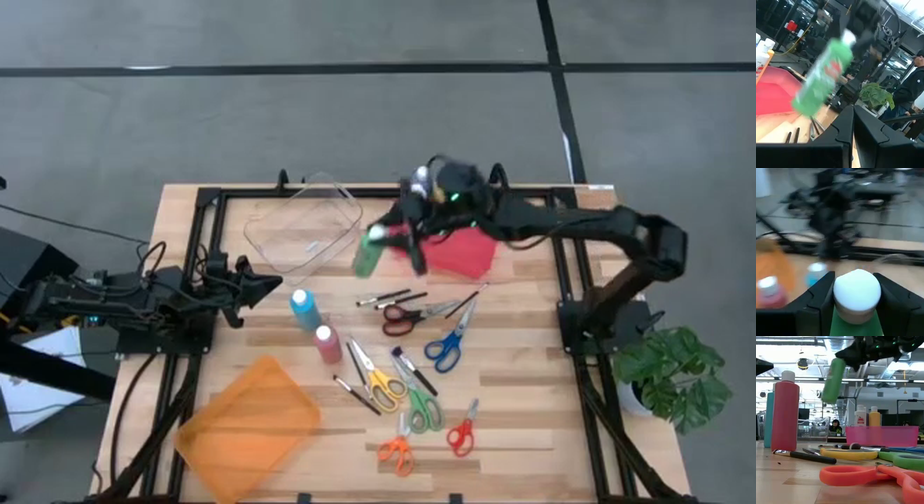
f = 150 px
fingertip-to-green bottle at (x=823, y=76) distance (metres): 0.154
